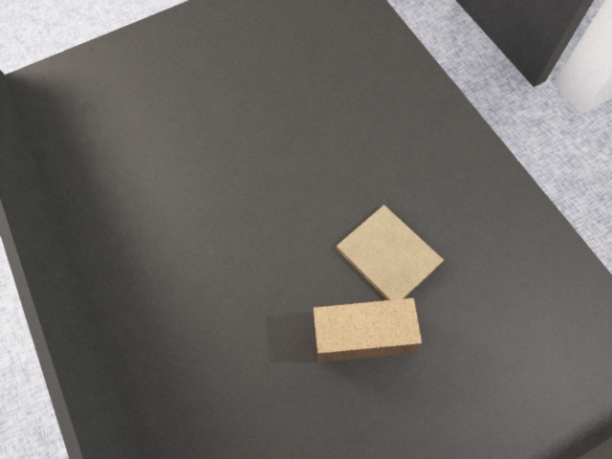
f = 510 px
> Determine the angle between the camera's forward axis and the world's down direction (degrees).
23°
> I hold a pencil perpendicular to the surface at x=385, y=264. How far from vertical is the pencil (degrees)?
0°
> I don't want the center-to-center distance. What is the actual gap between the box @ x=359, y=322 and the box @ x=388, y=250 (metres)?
0.012 m
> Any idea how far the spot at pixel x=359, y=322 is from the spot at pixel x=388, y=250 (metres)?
0.230 m
